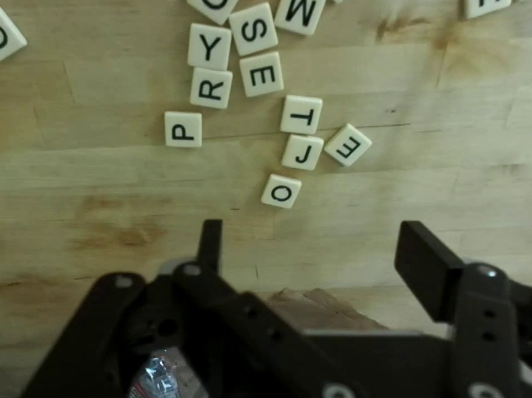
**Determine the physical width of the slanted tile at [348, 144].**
0.8 inches

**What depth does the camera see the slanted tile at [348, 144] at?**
8.5 inches

